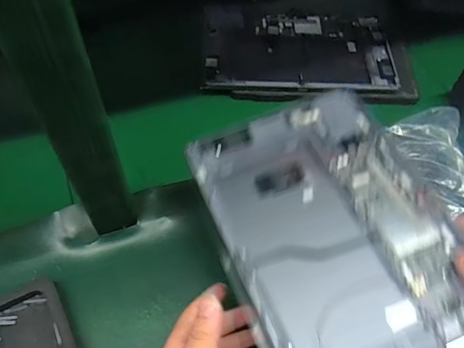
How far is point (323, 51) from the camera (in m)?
0.55
